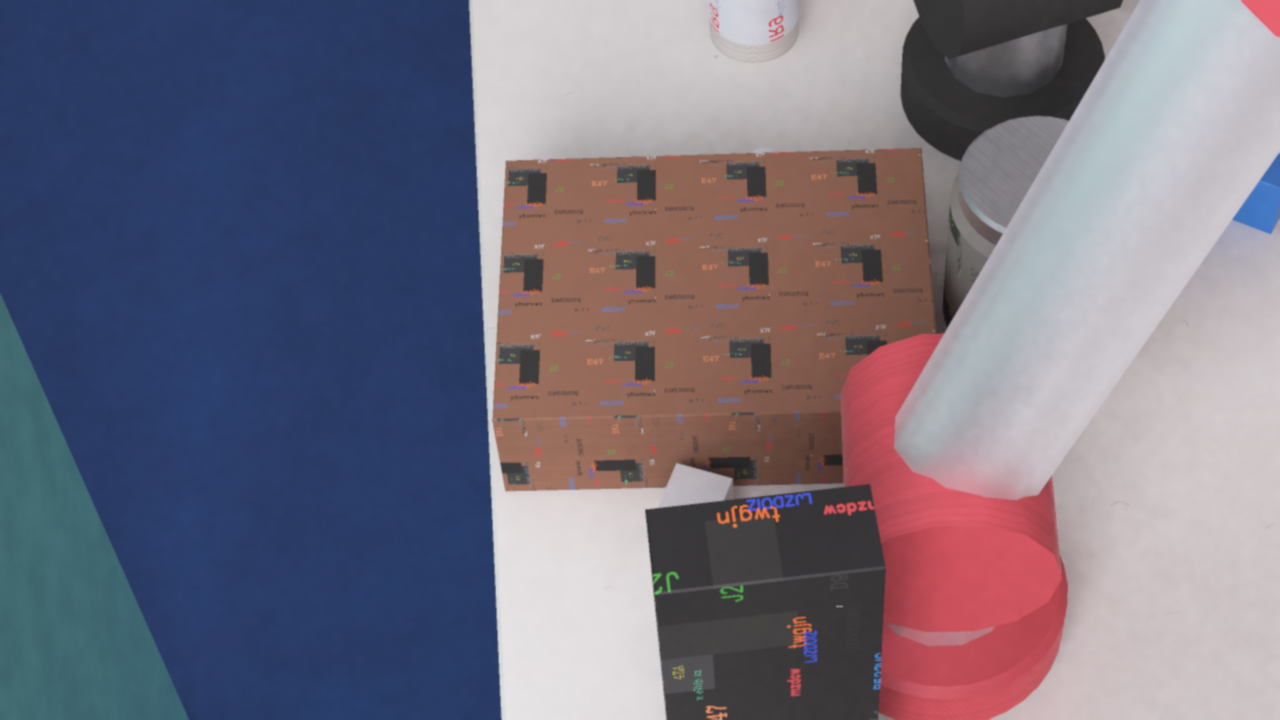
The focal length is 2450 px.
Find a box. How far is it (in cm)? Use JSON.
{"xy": [698, 311], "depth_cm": 116.5}
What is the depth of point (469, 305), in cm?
244.3
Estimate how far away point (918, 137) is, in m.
1.302
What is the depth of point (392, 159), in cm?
256.1
